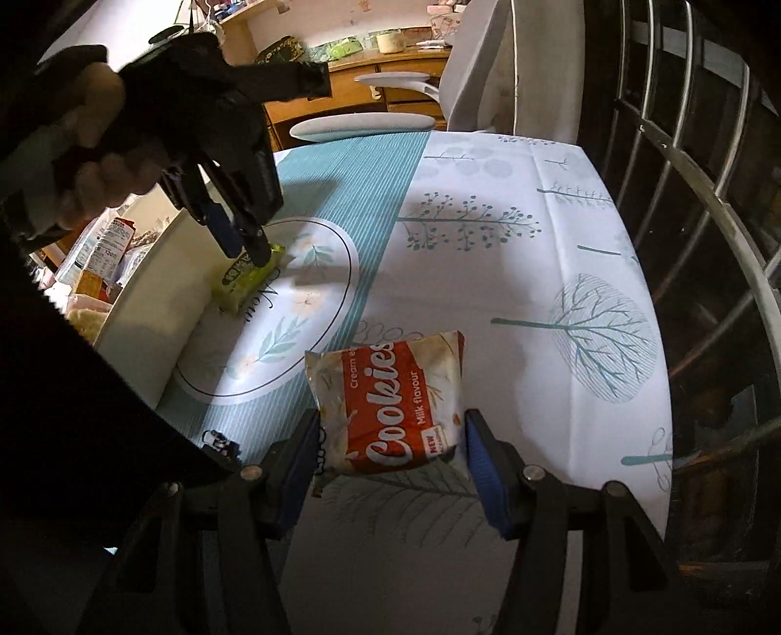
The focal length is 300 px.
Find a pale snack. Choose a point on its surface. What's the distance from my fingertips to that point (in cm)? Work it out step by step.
Where the fingertips would meet: pixel (394, 418), depth ≈ 12.9 cm
Pale snack: pixel (389, 402), depth ≈ 10.8 cm
Ahead = object depth - fingertip depth = 10.8 - 12.9 = -2.1 cm
Right of the fingertips ≈ -0.2 cm
Down from the fingertips ≈ -1.2 cm
Distance = √(ahead² + right² + down²) = √((-2.1)² + (-0.2)² + (-1.2)²) = 2.4 cm
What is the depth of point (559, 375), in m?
0.17
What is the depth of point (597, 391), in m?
0.15
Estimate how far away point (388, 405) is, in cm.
10.7
